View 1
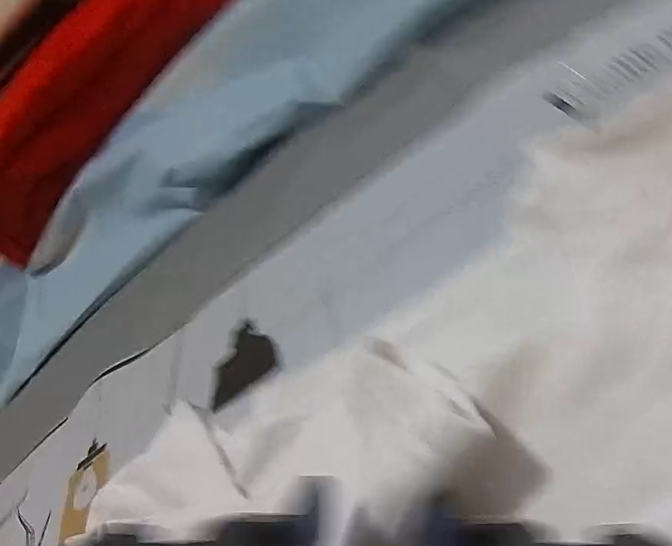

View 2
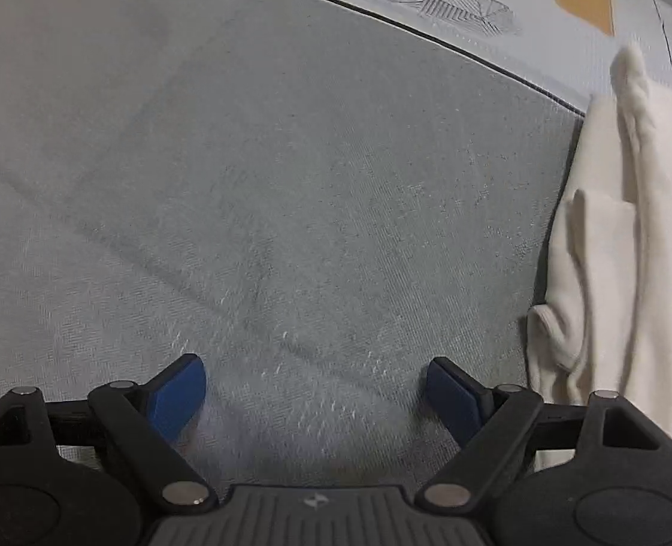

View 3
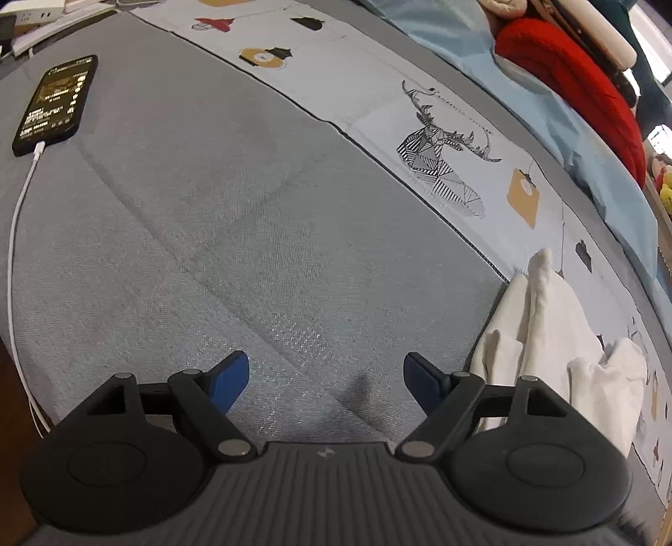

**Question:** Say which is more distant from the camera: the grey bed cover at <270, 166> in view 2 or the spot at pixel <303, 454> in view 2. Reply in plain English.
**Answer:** The grey bed cover at <270, 166> in view 2 is the farther one.

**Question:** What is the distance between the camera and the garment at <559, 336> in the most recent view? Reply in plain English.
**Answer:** Somewhere near 26.4 cm.

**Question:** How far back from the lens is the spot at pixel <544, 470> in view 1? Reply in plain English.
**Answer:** It's roughly 17.5 cm from the lens.

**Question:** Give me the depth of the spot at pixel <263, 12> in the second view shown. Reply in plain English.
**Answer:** Roughly 23.3 cm.

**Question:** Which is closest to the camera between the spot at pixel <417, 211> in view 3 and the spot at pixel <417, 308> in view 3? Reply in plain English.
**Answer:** The spot at pixel <417, 308> in view 3 is closest.

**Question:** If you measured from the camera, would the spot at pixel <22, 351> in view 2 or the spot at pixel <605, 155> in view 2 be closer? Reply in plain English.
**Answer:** Pretty sure it's the spot at pixel <22, 351> in view 2.

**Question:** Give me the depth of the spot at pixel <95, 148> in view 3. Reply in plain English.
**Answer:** It's roughly 19.9 cm from the lens.

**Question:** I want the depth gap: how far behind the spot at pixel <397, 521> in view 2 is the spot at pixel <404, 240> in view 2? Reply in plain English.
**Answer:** Estimated 13.0 cm.

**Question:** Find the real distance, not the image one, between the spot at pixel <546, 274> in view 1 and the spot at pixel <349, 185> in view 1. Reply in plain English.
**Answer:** ~19.4 cm

